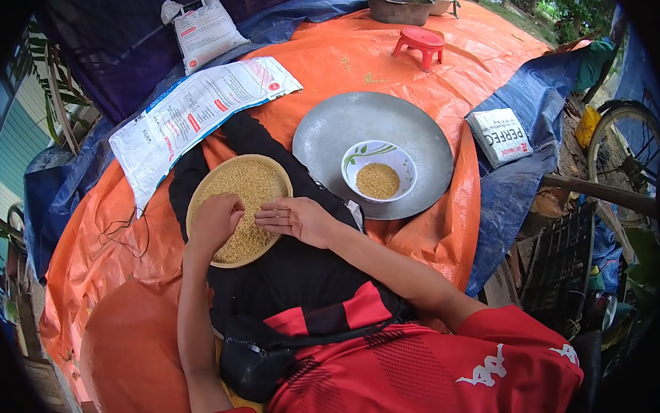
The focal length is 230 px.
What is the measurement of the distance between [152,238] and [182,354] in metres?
0.458

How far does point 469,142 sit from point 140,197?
3.849 feet

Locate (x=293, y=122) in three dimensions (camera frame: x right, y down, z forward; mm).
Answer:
(-126, -289, 735)

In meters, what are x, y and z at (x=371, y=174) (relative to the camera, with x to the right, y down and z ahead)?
(0.117, -0.091, 0.634)

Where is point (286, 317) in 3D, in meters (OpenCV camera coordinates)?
(-0.068, 0.173, 0.319)

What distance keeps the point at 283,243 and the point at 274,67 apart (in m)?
0.789

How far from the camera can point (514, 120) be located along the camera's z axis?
0.601 m

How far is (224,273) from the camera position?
423 millimetres

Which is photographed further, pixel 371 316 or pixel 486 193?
pixel 486 193

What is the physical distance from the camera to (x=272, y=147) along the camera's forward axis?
0.546 meters

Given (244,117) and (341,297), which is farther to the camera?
(244,117)

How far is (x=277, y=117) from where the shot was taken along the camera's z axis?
75.5cm

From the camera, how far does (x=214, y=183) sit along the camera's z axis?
0.510 meters

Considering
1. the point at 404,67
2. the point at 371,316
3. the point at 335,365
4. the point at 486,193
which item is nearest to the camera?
the point at 335,365

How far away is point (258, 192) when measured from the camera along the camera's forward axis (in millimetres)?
478

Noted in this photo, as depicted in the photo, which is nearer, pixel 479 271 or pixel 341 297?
pixel 341 297

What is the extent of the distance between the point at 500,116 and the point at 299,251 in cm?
83.3

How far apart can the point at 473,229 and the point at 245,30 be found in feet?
5.167

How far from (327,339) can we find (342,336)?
0.025 meters

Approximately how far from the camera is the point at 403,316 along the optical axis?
0.351 m

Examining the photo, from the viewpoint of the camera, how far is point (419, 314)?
1.236 ft

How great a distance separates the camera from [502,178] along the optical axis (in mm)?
493

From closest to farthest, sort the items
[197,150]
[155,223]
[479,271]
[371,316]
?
[371,316]
[479,271]
[155,223]
[197,150]
